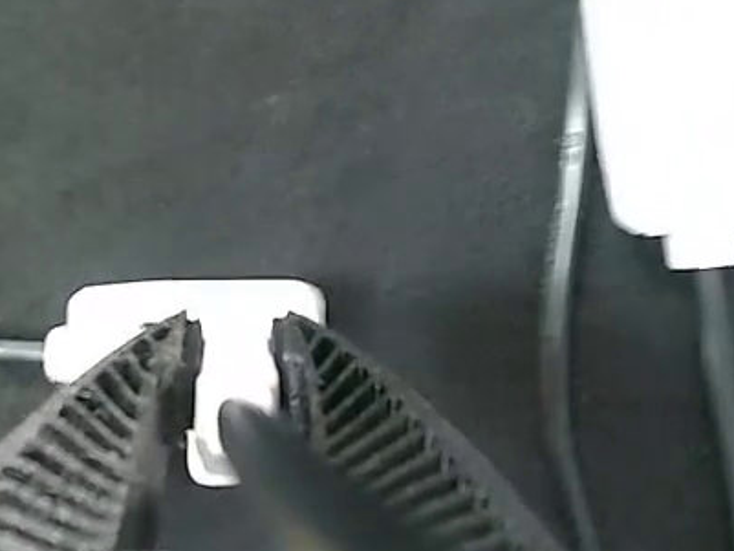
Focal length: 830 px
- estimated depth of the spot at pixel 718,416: 0.16 m
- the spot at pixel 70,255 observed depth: 0.18 m
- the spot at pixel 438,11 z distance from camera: 0.17 m
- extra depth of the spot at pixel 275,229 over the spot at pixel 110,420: 0.07 m
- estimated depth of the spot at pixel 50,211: 0.18 m
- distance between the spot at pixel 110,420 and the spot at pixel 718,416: 0.11 m
